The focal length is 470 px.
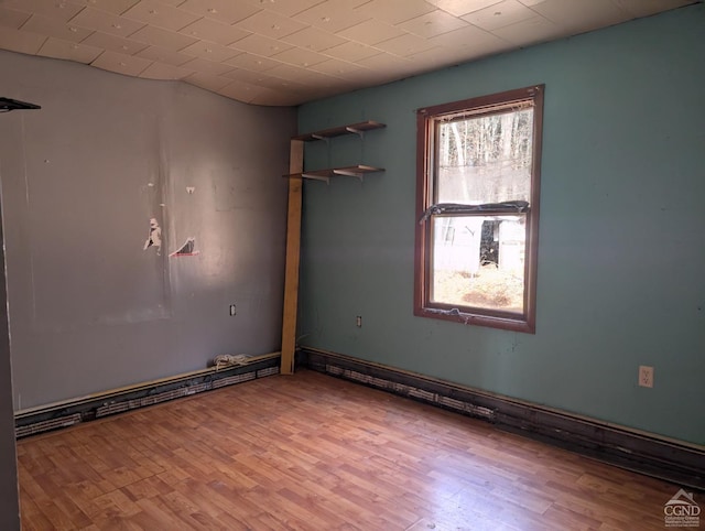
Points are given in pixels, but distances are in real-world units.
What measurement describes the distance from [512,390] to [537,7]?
2.32 meters

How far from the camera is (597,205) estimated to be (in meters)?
2.80

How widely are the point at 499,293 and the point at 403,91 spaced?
5.69ft

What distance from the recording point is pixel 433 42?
117 inches

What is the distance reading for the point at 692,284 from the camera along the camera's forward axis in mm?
2506

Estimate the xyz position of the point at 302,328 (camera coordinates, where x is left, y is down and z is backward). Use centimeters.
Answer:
(50, 63, -470)

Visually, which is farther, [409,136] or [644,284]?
[409,136]

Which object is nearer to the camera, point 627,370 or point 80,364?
point 627,370

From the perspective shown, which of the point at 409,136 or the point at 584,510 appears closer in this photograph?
the point at 584,510

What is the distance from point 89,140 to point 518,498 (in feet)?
11.5

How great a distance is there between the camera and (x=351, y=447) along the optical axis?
2938mm

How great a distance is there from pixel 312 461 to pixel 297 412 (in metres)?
0.78

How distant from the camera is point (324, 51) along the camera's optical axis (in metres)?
3.13

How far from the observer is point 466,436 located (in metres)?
3.10

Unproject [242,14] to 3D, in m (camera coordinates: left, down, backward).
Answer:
(0.60, -1.37, -2.59)

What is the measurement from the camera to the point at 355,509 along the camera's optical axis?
2.28 m

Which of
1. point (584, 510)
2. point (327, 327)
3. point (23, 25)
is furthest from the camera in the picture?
point (327, 327)

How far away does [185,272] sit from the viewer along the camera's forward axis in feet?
12.8

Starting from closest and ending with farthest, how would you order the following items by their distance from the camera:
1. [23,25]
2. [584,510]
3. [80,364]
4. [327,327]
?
[584,510] → [23,25] → [80,364] → [327,327]

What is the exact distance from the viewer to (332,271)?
174 inches

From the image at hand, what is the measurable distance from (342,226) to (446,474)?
2.33 m

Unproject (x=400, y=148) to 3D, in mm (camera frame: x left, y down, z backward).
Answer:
(-382, -935, -3779)

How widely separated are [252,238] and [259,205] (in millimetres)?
313
